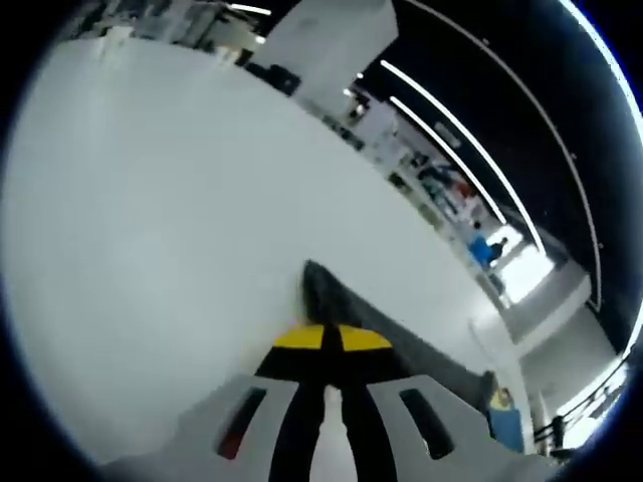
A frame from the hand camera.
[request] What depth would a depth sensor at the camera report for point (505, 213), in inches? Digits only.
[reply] 179.3
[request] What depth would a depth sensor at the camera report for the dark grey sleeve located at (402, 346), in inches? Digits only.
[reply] 6.5
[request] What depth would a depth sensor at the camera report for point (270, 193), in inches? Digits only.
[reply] 8.1
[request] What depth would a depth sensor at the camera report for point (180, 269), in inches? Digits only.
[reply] 3.7
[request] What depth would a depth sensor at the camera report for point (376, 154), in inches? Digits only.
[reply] 79.4
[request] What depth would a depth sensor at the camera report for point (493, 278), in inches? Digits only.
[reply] 84.3
